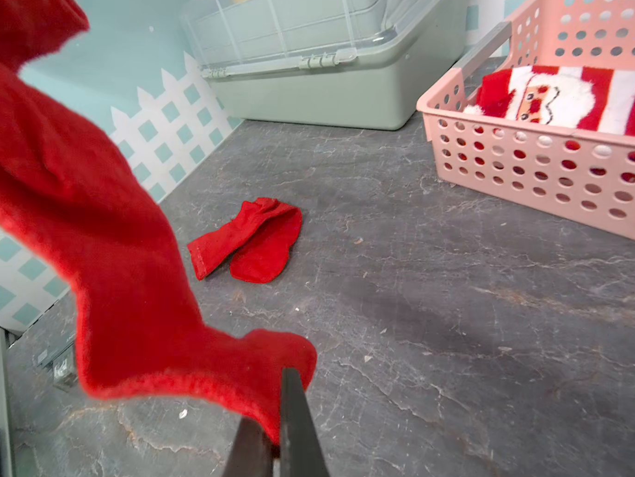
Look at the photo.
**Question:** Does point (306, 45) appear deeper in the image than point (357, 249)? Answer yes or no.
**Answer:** Yes

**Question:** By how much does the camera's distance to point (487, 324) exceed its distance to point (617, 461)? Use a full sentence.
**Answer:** The front-to-back separation from point (617, 461) back to point (487, 324) is 5.8 cm.

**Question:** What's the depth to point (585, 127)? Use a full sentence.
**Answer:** The camera is separated from point (585, 127) by 26.7 cm.

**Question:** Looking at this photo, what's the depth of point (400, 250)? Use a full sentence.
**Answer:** The estimated depth of point (400, 250) from the camera is 30.9 cm.

